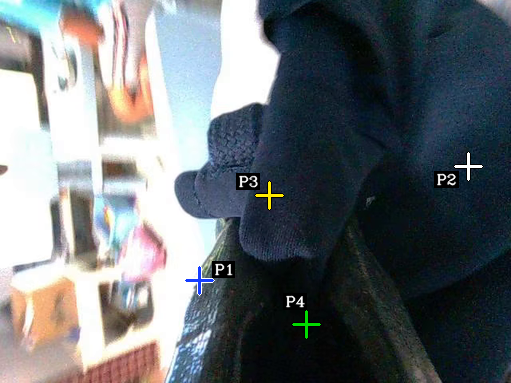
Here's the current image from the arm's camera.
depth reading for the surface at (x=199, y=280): 65 mm
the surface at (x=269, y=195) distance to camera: 63 mm
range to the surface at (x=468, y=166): 83 mm
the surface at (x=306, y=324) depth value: 66 mm
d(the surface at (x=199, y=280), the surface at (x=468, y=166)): 73 mm
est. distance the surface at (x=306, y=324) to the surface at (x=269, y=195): 27 mm
